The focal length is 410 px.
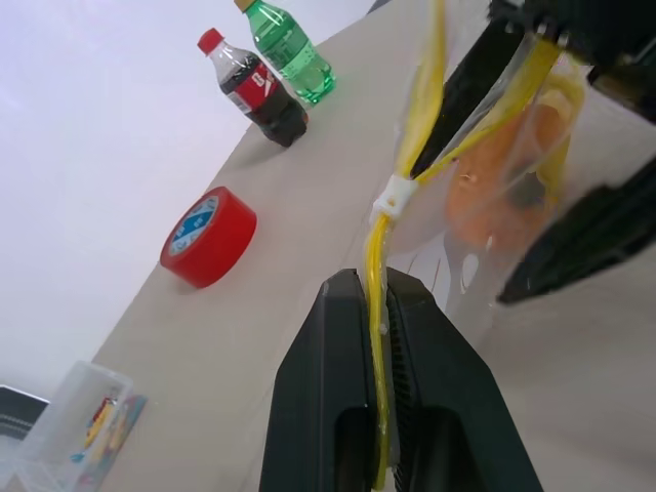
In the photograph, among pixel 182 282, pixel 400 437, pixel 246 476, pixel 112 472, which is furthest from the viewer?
pixel 182 282

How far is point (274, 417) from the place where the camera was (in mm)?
59

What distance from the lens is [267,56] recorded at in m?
0.488

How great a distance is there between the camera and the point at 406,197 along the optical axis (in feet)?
0.277

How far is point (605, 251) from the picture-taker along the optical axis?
0.110 metres

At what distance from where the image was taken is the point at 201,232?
401 millimetres

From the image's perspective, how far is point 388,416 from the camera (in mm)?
64

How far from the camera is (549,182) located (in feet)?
0.588

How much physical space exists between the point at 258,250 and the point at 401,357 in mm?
343

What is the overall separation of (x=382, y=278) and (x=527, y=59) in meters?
0.077

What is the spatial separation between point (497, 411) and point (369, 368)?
0.019 meters

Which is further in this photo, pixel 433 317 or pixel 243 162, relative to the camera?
pixel 243 162

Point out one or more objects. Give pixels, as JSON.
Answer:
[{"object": "clear plastic bag", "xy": [466, 241]}]

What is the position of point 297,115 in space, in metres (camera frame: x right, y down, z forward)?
(-0.036, -0.160, 0.487)

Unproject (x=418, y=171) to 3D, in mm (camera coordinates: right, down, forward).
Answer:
(20, -17, 90)

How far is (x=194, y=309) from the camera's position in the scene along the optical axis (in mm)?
414

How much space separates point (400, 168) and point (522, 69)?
0.054 metres

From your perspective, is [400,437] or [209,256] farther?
[209,256]
